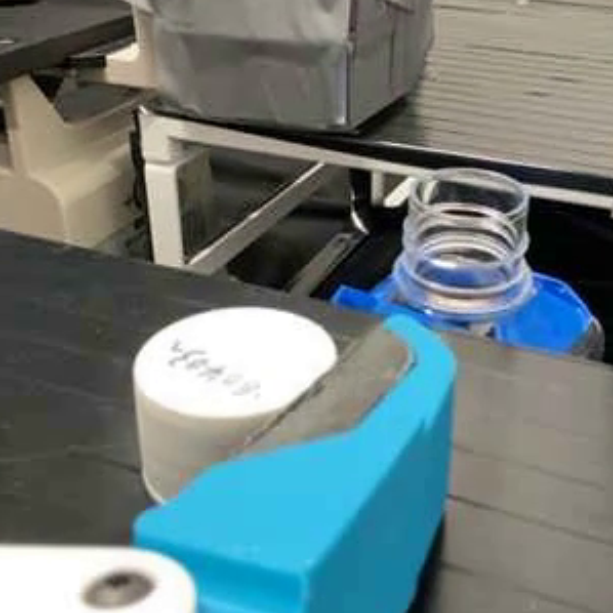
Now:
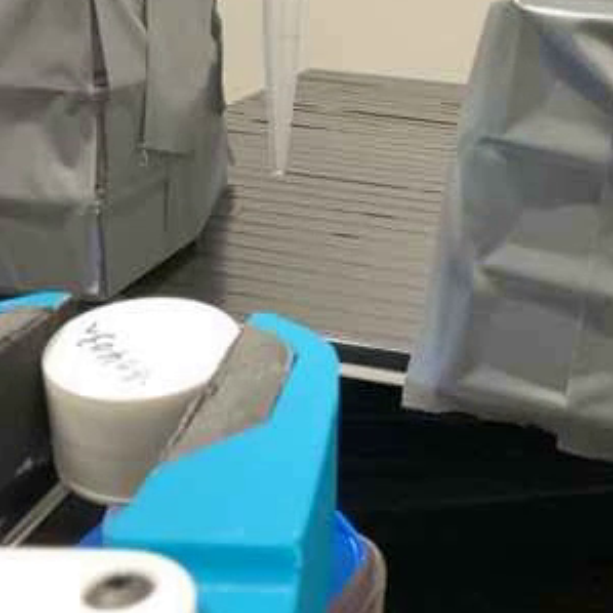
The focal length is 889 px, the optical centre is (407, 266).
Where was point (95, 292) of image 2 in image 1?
[343, 122]
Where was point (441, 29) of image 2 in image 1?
out of view
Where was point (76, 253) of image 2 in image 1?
[328, 88]
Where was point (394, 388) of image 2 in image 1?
[604, 210]
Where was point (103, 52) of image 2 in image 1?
out of view
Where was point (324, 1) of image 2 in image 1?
out of view
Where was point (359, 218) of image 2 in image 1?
[547, 81]
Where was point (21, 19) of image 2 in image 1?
out of view
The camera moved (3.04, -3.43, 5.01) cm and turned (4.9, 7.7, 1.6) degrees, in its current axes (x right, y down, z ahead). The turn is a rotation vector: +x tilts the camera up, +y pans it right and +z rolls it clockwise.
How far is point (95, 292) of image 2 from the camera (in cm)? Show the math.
In image 1: (343, 122)
Lens distortion: small
Without the rotation = (343, 122) rotated by (-4.9, -7.7, -1.6) degrees = (219, 201)
Shift in x = 219 - 95 = 124 px
Pixels from centre = 219 - 407 = -188 px
Depth = (focal length * move right - pixels from centre * move ahead) / shift = (889 * 3.04 - (-188) * 5.01) / 124 = (2702.56 - (-941.88)) / 124 = 3644.44 / 124 = 29.4 cm
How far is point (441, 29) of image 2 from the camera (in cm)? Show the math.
In image 1: out of view, so can't triangulate
Estimated depth ≈ 82.8 cm
